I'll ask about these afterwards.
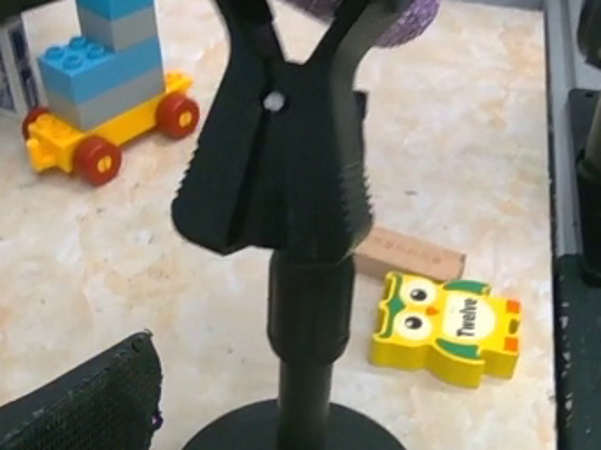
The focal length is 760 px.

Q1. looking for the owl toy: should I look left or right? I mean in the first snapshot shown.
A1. right

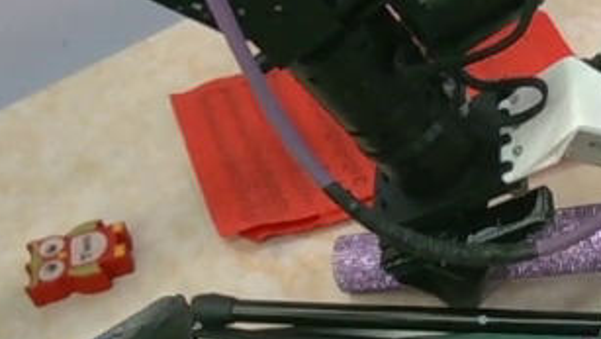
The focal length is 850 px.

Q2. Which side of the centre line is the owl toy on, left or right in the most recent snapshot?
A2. left

